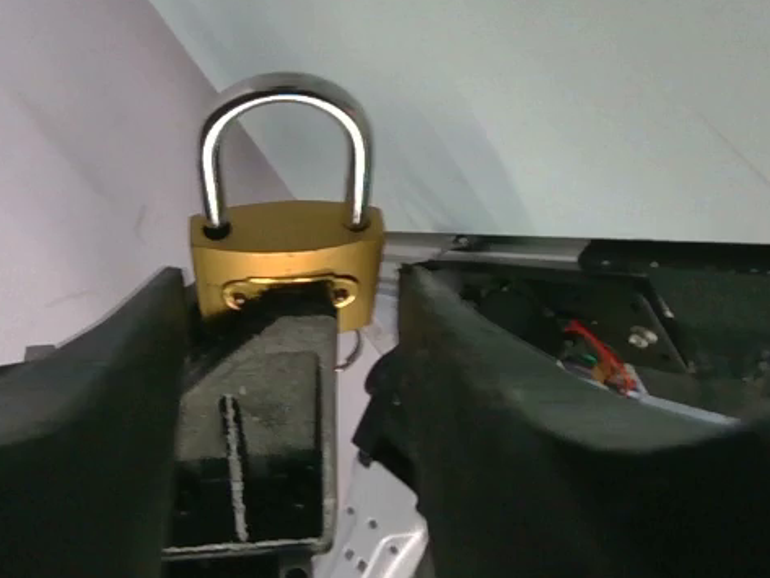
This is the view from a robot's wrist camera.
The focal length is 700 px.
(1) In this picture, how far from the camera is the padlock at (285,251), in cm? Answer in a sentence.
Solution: Relative to the camera, the padlock at (285,251) sits at a depth of 13.1cm.
